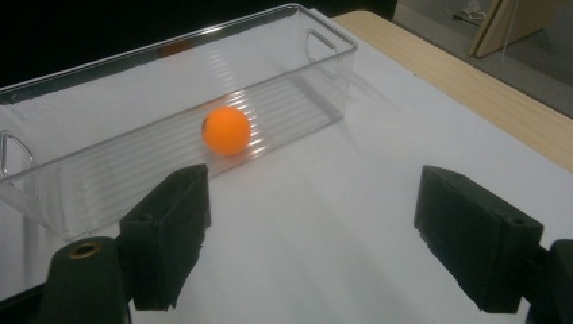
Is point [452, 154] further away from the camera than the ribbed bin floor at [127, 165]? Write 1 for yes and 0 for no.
1
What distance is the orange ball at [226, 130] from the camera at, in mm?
223 millimeters.
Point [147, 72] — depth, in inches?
9.9 inches.
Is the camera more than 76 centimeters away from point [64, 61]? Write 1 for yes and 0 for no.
1
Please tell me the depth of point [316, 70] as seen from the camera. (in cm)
21.8 centimeters.
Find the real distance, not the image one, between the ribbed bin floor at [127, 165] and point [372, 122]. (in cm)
21.0 centimeters.
